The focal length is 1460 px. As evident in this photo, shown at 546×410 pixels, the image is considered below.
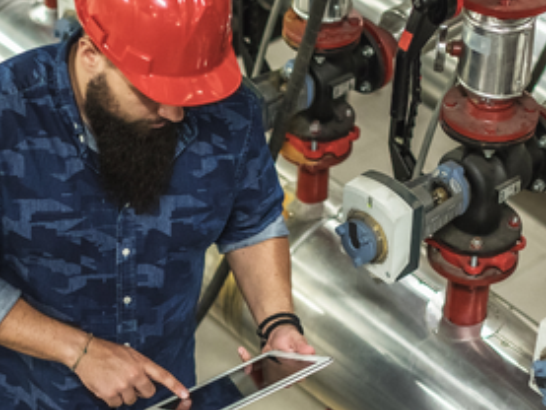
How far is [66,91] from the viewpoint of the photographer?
185 cm

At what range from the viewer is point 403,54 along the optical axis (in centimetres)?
261

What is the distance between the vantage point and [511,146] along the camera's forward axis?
2615mm

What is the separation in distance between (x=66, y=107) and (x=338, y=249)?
1.26 metres

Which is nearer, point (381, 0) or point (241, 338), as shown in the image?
point (241, 338)

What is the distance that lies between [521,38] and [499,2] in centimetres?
8

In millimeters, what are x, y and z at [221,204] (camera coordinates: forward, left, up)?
(2001, 70, 1)

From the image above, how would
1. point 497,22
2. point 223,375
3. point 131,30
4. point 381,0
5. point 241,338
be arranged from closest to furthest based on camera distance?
point 131,30
point 223,375
point 497,22
point 241,338
point 381,0

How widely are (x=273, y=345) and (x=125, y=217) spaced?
1.02 feet

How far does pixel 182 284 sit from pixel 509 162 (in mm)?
789

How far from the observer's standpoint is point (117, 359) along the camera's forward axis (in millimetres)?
1936

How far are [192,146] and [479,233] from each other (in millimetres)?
904

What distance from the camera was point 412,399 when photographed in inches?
110

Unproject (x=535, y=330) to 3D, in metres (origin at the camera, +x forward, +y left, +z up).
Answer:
(2.85, -0.51, -0.24)

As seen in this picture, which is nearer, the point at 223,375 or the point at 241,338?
the point at 223,375

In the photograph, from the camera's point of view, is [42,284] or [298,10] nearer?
[42,284]

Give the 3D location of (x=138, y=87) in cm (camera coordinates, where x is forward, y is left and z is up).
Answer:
(180, 17, 14)

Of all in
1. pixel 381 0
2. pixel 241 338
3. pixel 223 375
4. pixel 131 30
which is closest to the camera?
pixel 131 30

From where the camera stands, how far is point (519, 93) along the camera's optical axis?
257 centimetres

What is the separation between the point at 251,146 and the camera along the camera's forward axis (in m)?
2.01

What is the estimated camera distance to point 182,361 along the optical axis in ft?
7.28

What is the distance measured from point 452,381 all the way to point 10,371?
3.24ft

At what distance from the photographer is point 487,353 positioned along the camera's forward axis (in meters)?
2.78
